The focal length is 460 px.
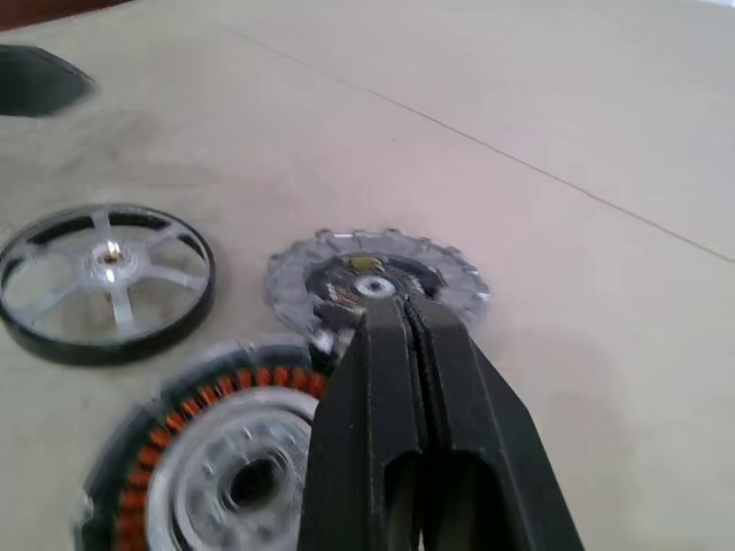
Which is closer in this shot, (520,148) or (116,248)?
(116,248)

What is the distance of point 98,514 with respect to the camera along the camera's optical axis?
12.5 cm

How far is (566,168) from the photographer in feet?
0.84

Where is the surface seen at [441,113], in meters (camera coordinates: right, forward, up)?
(0.056, 0.312, 0.114)

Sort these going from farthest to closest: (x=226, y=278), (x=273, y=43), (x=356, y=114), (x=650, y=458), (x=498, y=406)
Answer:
(x=273, y=43)
(x=356, y=114)
(x=226, y=278)
(x=650, y=458)
(x=498, y=406)

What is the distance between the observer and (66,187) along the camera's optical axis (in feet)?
0.94

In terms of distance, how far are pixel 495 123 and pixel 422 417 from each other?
275 millimetres

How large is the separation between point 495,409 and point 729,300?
0.18 meters

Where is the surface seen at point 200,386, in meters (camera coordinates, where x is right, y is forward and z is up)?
(-0.056, 0.156, -0.038)

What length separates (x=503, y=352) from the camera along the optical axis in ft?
0.58

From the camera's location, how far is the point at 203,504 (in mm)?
124

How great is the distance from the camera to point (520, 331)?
0.18m

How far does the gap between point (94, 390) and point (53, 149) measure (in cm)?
23.0

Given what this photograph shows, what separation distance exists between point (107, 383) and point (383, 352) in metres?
0.16

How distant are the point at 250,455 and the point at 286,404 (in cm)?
1.9

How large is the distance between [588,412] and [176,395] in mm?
143

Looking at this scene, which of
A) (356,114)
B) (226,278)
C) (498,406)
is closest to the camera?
(498,406)

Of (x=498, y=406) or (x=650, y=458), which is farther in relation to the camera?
(x=650, y=458)

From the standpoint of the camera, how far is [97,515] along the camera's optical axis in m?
0.12

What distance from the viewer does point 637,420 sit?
0.15m

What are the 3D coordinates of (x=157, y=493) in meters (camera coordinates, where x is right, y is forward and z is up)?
(-0.058, 0.128, -0.062)

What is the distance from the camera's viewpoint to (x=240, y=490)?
0.416 feet

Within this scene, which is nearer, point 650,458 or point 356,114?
point 650,458
